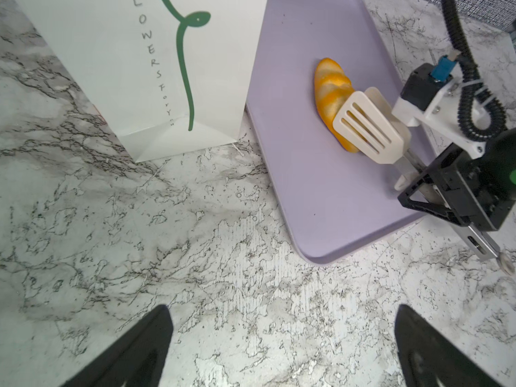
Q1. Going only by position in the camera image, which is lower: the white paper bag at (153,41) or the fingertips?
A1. In the camera image, the fingertips appear lower than the white paper bag at (153,41).

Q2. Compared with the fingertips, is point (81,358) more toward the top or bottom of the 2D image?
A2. Point (81,358) is nearer the bottom of the 2D image than the fingertips.

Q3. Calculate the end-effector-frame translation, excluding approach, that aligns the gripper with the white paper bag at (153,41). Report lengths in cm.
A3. Slide 7.1 cm to the left and 9.8 cm up.

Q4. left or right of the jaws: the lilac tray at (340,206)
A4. I'm going with right.

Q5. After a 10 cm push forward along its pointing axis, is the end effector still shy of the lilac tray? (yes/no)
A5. yes

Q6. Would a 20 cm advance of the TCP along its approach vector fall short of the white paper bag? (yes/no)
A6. no

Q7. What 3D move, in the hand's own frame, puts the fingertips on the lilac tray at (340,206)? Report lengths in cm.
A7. In the gripper frame, the offset from the fingertips to the lilac tray at (340,206) is 7.9 cm to the right, 6.6 cm down and 19.0 cm forward.

